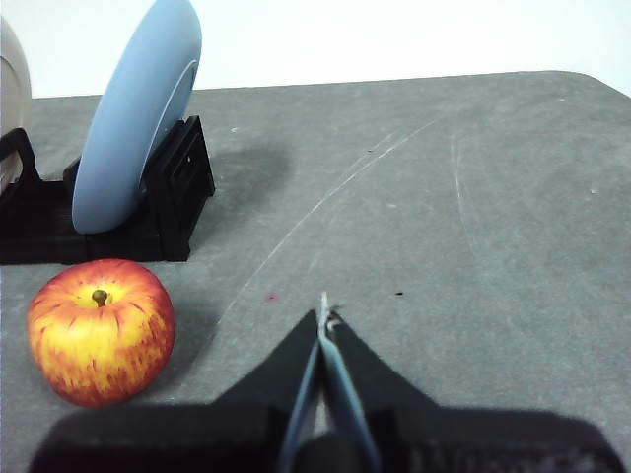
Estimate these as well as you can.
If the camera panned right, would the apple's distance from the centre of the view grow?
yes
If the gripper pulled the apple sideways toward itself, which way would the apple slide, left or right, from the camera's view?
right
